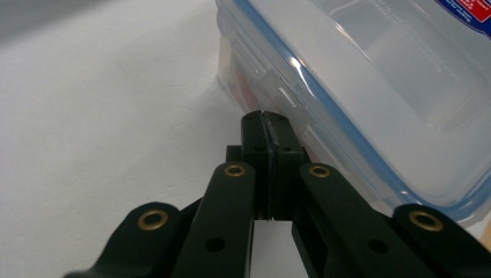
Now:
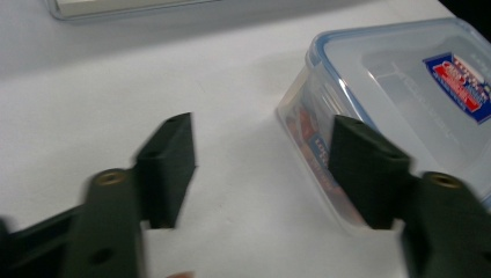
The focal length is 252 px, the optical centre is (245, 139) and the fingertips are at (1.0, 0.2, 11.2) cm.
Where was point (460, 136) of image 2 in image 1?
[463, 66]
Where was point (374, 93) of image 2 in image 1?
[328, 37]
